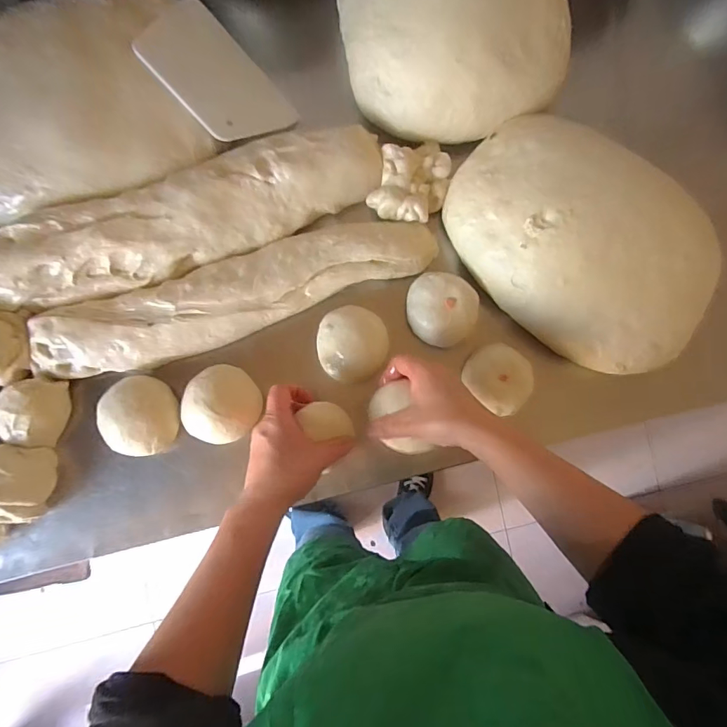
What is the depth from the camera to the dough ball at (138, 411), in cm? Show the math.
Edge pixels: (95, 415), (179, 415)
Physical span across the line of sight ≈ 8.7 cm
Span in the image = 179 - 95 = 84 px
Focal length ≈ 450 px
Depth = focal length × physical span / span in the image = 450 × 8.7 / 84 = 46.6 cm
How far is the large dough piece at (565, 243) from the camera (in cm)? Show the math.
Edge pixels: (468, 156), (695, 332)
Physical span across the line of sight ≈ 31.5 cm
Span in the image = √((695 - 468)² + (332 - 156)²) = 287 px
Depth = focal length × physical span / span in the image = 450 × 31.5 / 287 = 49.4 cm
